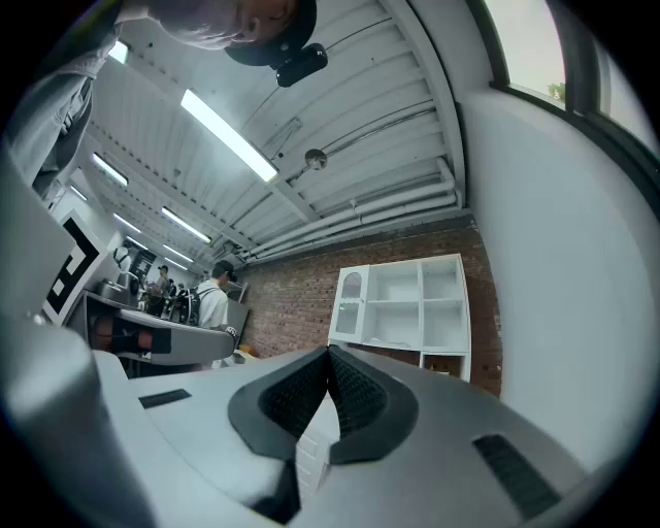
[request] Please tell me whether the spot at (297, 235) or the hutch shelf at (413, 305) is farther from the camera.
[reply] spot at (297, 235)
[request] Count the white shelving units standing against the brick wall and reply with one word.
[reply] One
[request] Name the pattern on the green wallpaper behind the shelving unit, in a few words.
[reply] It's bare brick, not green wallpaper.
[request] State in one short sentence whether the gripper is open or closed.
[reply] The gripper is closed, with its finger tips touching.
